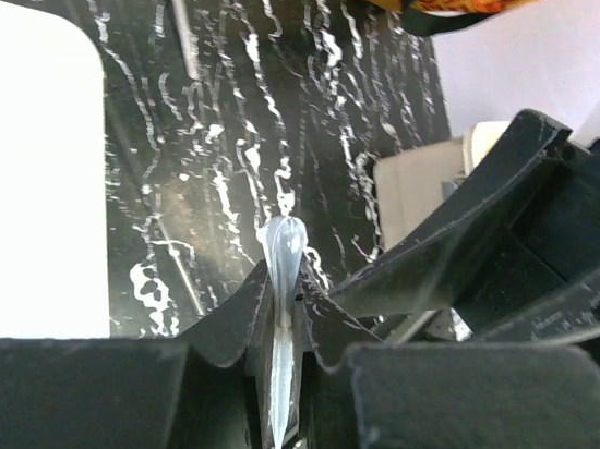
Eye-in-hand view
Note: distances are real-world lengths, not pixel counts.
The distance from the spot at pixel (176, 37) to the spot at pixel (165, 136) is 89 mm.
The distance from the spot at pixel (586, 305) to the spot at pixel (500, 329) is 27 mm.
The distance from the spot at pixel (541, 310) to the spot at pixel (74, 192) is 286 mm.
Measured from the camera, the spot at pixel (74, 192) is 292 mm away.
